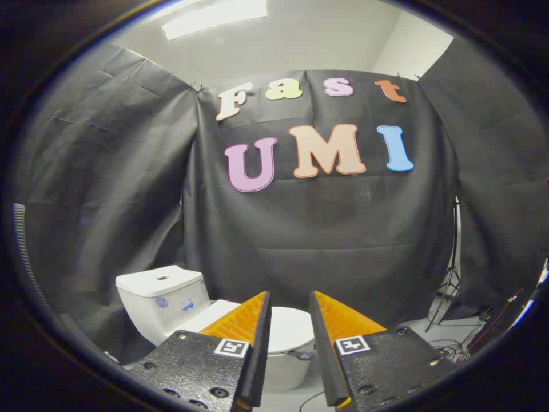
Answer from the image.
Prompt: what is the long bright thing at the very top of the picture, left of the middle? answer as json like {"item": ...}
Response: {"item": "ceiling light"}

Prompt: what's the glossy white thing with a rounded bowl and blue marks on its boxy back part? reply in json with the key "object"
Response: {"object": "toilet"}

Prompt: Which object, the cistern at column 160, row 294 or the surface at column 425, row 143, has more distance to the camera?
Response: The surface at column 425, row 143, by depth.

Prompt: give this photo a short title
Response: gripper facing a fast umi backdrop

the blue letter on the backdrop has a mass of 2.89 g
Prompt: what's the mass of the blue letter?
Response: the blue letter has a mass of 2.89 g.

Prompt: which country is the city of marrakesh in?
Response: morocco

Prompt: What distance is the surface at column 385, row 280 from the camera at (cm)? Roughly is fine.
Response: Around 67 cm.

